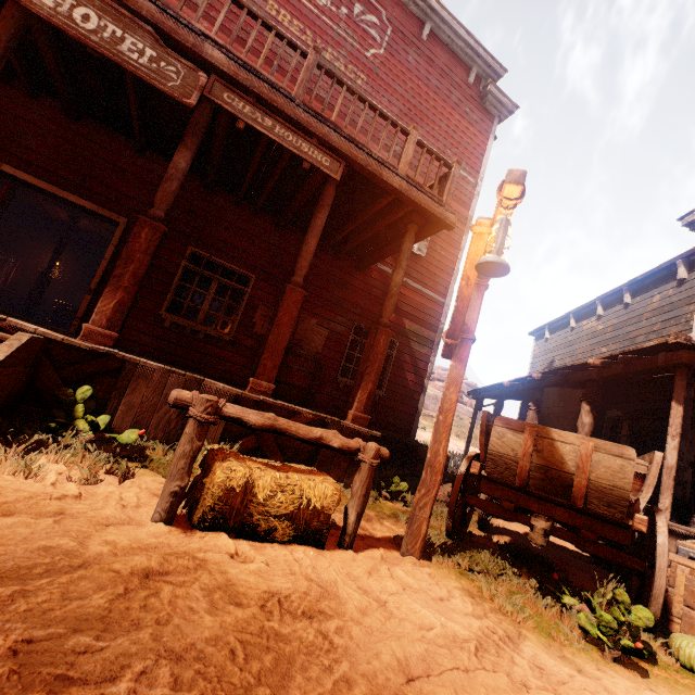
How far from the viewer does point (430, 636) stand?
2.07m

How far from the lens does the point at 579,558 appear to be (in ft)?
19.3

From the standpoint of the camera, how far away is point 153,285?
674cm

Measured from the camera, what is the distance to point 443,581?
2.96 metres

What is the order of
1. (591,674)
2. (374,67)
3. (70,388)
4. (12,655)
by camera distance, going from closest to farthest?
1. (12,655)
2. (591,674)
3. (70,388)
4. (374,67)

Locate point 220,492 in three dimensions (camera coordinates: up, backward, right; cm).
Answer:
(-106, -253, -92)

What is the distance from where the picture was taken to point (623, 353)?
6.50 m

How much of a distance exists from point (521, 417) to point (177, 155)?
15.1 metres

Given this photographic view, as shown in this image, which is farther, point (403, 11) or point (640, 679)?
point (403, 11)

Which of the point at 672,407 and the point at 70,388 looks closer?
the point at 70,388

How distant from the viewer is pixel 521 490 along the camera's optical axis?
11.0 feet

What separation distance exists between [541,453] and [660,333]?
26.8 feet

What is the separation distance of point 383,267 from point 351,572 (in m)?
7.60

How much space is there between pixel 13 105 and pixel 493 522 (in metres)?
11.3

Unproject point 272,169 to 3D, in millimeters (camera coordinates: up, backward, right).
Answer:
(3179, -6223, -1351)

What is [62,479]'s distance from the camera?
2623mm

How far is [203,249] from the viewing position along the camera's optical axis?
7172 mm

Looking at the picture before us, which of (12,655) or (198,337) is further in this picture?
(198,337)

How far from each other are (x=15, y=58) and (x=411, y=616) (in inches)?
340

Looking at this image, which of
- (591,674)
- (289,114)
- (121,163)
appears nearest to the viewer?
(591,674)

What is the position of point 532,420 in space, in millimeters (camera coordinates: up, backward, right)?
(-2136, -10125, 5395)

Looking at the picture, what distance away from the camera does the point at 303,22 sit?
8.35m

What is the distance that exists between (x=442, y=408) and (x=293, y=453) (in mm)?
2560
